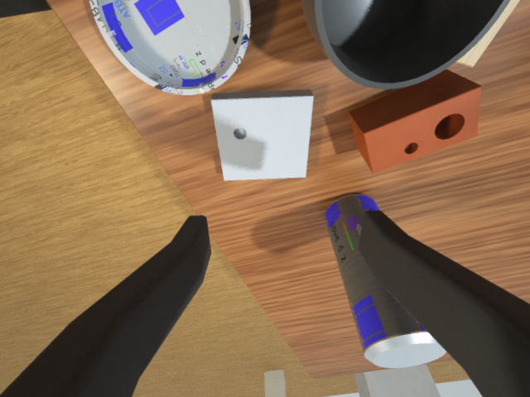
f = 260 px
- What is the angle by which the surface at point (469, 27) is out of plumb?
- approx. 0°
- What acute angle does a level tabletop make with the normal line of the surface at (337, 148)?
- approx. 90°
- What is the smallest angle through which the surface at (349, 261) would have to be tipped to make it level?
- approx. 90°
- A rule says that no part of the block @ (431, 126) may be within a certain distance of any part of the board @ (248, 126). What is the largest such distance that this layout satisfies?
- approx. 3.0cm
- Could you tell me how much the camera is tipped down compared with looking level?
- approx. 49°
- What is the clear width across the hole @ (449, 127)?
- approx. 1.8cm
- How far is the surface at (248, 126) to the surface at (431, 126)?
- approx. 12.1cm
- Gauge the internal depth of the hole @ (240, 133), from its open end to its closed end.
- approx. 0.4cm
